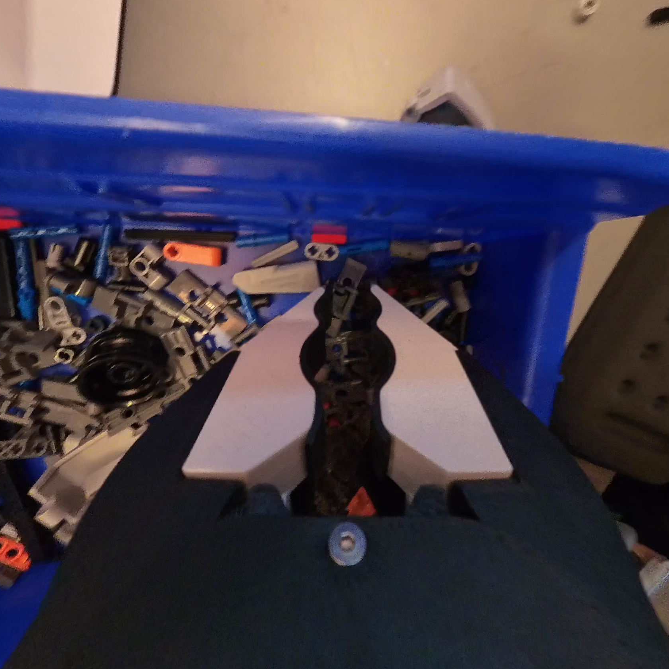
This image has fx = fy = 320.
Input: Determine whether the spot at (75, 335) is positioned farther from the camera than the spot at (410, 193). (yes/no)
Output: Yes
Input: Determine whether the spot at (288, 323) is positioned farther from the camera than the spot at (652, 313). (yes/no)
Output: No
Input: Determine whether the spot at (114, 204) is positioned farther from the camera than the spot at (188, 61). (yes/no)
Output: No
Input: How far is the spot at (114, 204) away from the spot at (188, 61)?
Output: Approximately 8.1 centimeters
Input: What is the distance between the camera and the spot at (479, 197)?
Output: Approximately 7.7 centimeters
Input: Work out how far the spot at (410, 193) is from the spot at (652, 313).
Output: Approximately 16.3 centimeters
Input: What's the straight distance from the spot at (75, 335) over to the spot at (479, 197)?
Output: Approximately 17.8 centimeters
